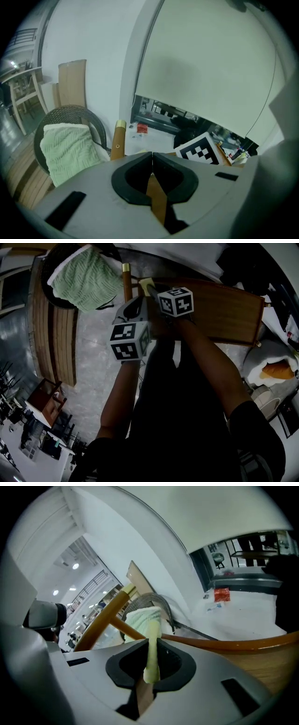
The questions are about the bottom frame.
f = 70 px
[INFO] the surface at (216, 624) vs the pale yellow cloth at (153, 624) nearer: pale yellow cloth at (153, 624)
[INFO] Euclidean distance the pale yellow cloth at (153, 624) to the surface at (187, 555) (inches): 20.3
[INFO] Euclidean the surface at (163, 558)–the surface at (188, 559) (inches): 8.3
[INFO] estimated depth of the surface at (154, 614) (inches): 21.6
[INFO] Euclidean distance the surface at (216, 624) to the surface at (165, 647) (inches): 17.1
